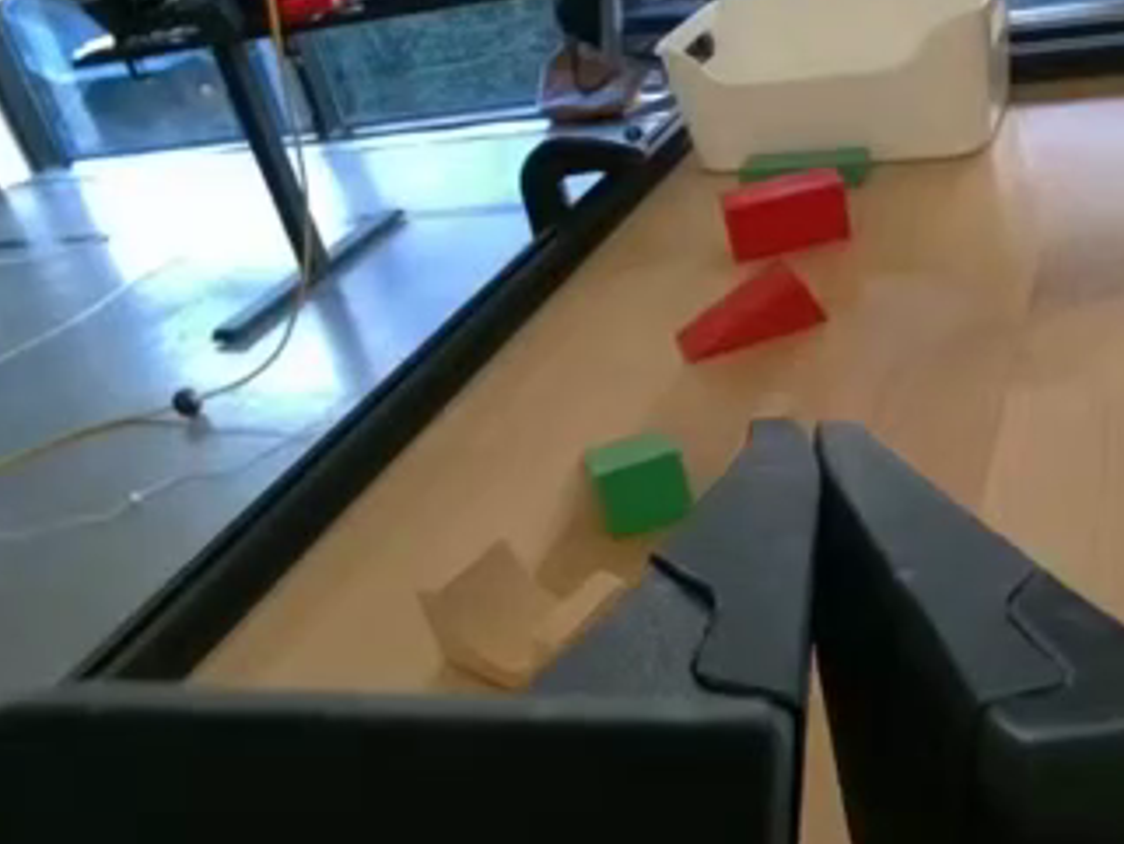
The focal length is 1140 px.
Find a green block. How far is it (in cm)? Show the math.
Position in the image: (639, 481)
Edge pixels: (628, 437), (651, 529)
Apparent span = √((651 - 628)² + (529 - 437)²) = 95 px
Actual span ≈ 3.3 cm
Distance from the camera = focal length · actual span / apparent span = 1140 · 3.3 / 95 = 39.6 cm
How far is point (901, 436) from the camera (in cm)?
41.2
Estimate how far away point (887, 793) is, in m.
0.08
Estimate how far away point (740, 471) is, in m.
0.09
